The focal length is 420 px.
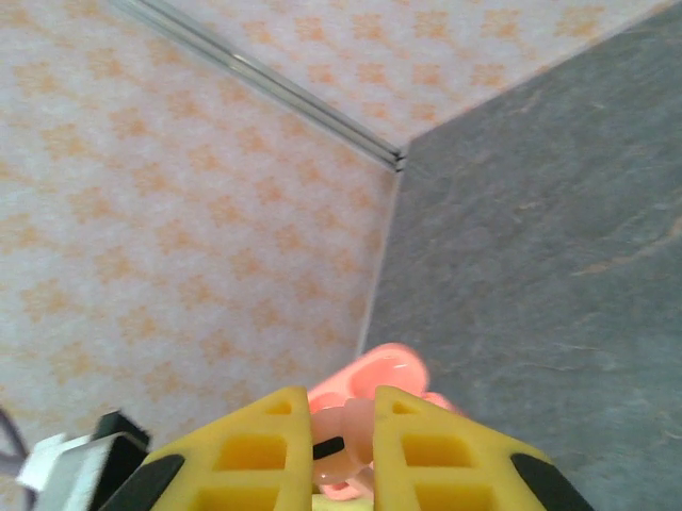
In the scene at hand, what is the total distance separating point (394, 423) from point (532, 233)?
0.493m

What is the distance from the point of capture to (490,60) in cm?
61.7

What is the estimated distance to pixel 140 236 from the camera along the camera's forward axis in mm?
633

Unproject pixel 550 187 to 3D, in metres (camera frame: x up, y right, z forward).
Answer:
(0.079, 0.254, 0.513)

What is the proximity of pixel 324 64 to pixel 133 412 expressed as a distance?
63.0cm

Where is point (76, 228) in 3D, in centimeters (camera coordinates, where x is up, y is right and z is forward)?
(3.4, -38.3, 58.8)

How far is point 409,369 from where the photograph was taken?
143 millimetres

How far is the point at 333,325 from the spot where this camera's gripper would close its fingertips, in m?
0.709

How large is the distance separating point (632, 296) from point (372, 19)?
1.628 ft

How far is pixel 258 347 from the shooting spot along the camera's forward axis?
711mm

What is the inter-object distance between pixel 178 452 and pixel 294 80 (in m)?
0.797

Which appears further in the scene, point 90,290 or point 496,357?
point 90,290

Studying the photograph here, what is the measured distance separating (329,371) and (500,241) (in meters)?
0.403

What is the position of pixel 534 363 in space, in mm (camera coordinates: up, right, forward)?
(-120, 204, 447)

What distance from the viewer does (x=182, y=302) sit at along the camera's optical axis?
65.3cm

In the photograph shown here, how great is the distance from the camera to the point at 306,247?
784 millimetres

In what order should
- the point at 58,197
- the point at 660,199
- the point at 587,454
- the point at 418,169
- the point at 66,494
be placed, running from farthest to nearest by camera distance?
the point at 418,169 > the point at 58,197 > the point at 660,199 > the point at 587,454 > the point at 66,494

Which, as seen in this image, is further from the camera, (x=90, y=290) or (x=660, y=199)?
(x=90, y=290)

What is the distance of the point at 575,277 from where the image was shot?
443 millimetres

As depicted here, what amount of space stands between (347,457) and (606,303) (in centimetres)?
40.7

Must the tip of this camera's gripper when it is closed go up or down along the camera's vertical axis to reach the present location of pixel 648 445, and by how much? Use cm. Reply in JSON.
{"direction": "down", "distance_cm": 12.4}

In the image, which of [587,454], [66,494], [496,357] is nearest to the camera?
[66,494]

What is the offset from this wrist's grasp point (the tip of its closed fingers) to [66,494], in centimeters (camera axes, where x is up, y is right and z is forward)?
(-4.1, -8.8, 3.7)

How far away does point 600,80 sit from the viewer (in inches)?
20.00

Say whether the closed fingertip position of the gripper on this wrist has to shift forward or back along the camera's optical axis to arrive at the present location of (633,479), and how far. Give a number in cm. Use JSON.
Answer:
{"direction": "forward", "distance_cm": 24.6}

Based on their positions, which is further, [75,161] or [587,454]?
[75,161]

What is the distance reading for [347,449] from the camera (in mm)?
89
